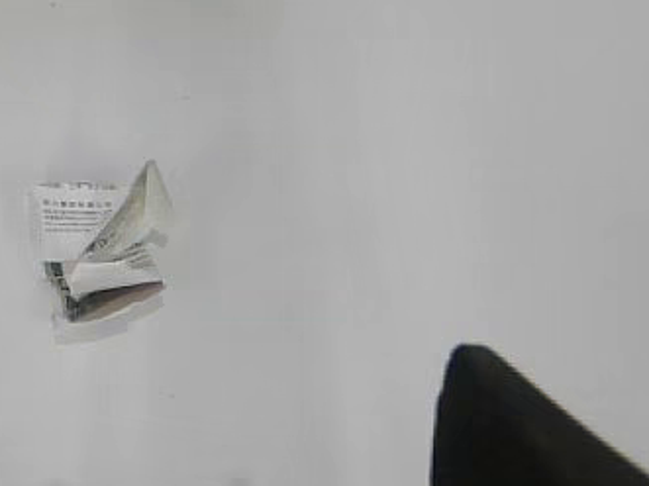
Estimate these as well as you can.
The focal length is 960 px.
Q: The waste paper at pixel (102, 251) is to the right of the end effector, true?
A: No.
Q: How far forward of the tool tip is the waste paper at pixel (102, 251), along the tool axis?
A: Roughly 254 millimeters ahead of the tips.
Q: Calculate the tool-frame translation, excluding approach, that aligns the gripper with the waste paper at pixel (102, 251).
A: The gripper should go 42 millimeters to the left and 100 millimeters down.
